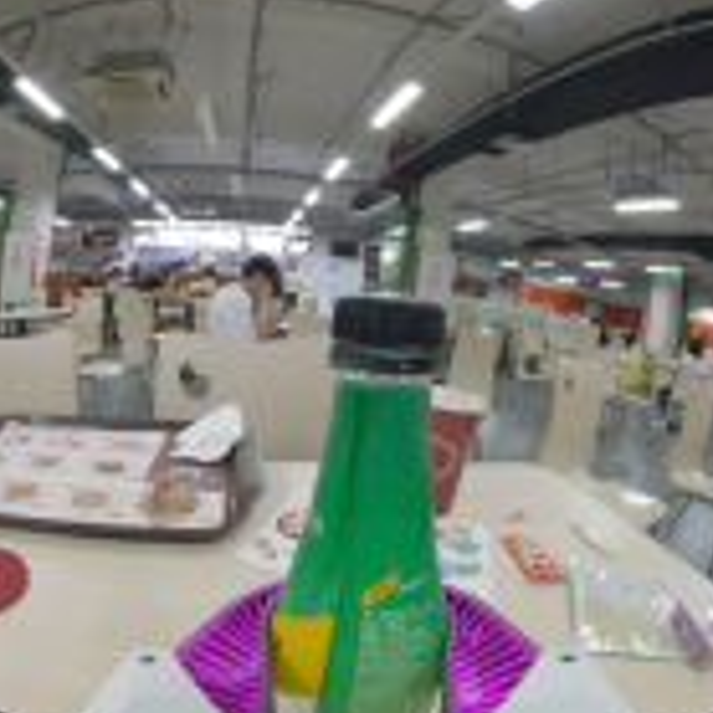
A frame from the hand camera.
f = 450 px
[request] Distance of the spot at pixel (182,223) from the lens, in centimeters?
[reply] Around 715.2 centimeters.
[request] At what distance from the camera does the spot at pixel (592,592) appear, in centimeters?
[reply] Around 30.6 centimeters.
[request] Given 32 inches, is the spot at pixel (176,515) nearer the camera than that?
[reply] Yes.
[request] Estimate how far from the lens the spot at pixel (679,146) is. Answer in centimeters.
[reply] Around 365.8 centimeters.
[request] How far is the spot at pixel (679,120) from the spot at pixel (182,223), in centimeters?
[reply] Around 745.1 centimeters.
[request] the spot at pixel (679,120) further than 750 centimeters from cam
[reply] No.
